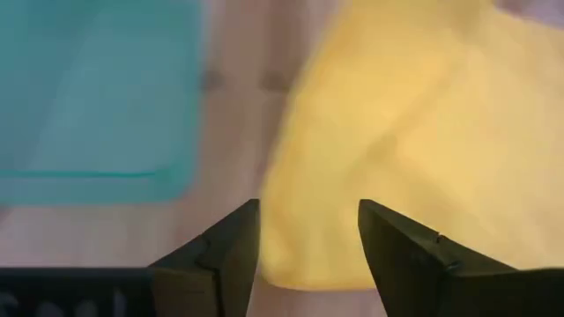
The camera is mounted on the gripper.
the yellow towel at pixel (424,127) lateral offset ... right: 9.9 centimetres
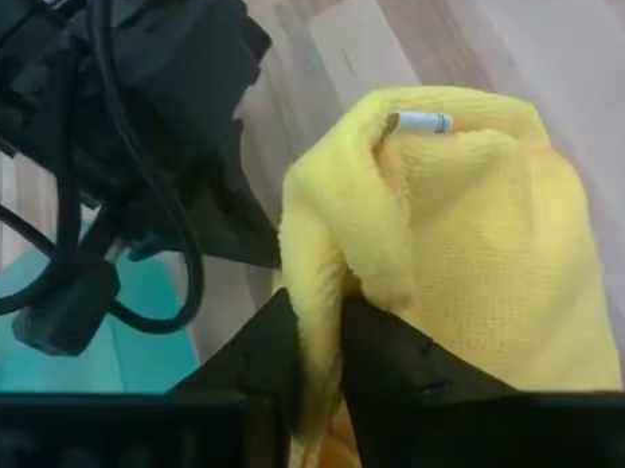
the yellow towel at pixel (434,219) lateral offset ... right: 3.1 centimetres
